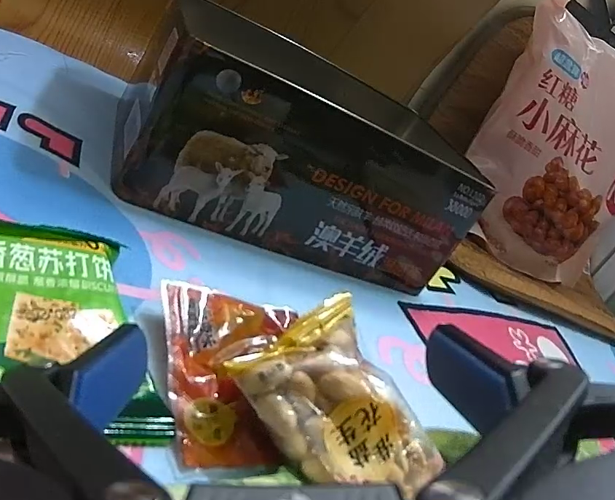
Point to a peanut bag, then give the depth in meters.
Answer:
(332, 407), 0.159 meters

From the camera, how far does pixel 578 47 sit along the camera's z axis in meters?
0.418

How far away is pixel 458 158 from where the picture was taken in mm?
333

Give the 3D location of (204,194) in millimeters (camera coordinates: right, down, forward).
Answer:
(-48, -26, 251)

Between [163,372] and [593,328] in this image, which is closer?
[163,372]

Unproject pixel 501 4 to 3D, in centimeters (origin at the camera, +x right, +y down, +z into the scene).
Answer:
(17.8, -22.0, 43.5)

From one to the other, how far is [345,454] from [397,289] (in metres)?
0.184

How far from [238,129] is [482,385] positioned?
0.164 metres

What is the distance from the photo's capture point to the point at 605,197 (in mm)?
467

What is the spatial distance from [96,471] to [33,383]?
0.028 meters

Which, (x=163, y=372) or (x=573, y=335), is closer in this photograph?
(x=163, y=372)

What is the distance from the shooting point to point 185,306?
0.624 ft

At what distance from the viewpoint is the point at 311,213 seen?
10.80 inches

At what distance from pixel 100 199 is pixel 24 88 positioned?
9.8 centimetres

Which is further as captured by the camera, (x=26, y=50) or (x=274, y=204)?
(x=26, y=50)

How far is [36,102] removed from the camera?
0.260 m

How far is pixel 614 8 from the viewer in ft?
1.511

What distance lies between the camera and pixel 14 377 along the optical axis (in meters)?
0.087
